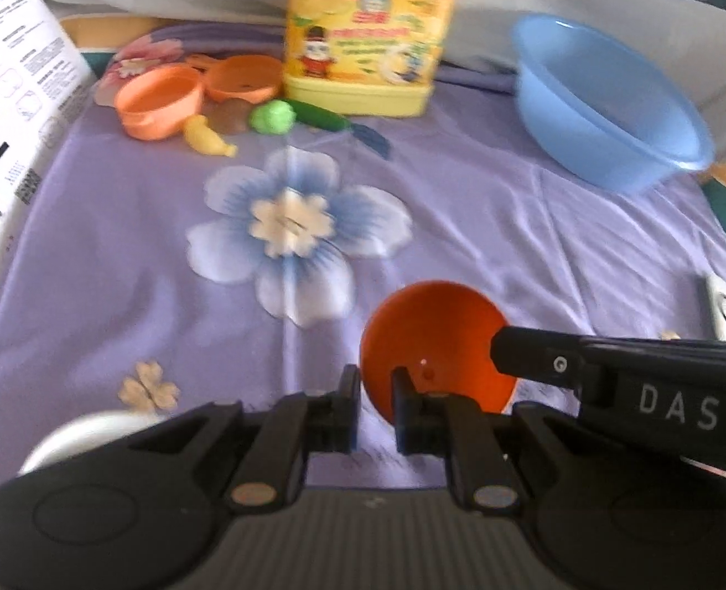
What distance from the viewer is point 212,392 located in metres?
0.234

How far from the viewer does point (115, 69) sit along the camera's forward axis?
0.399 metres

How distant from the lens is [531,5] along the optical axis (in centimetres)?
40.3

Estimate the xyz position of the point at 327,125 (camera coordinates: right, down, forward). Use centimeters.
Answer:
(-3.4, -16.2, 37.0)

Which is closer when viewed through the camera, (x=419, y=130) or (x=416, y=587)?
(x=416, y=587)

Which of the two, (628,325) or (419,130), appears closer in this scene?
(628,325)

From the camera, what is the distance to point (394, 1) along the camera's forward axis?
11.20 inches

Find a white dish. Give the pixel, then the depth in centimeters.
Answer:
(77, 436), 18.8 centimeters

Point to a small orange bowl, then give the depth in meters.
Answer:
(436,345), 0.168 meters

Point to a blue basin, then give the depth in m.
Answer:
[608,98], 0.453 m

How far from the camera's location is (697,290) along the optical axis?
1.071 feet

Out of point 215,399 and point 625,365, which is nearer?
point 625,365

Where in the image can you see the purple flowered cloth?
[481,231]

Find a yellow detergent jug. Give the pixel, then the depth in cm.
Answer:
(370, 26), 30.5 cm

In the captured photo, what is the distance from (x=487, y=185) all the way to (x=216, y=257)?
0.804ft

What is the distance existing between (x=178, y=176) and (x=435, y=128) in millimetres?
257

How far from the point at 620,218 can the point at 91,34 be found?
2.304 ft

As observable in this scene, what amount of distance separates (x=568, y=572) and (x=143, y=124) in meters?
0.401

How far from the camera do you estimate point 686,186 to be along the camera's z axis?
0.430 metres

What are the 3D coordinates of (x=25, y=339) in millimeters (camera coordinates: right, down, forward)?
(-251, 37, 228)

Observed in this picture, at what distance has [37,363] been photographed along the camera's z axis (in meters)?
0.221

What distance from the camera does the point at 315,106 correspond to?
14.55 inches
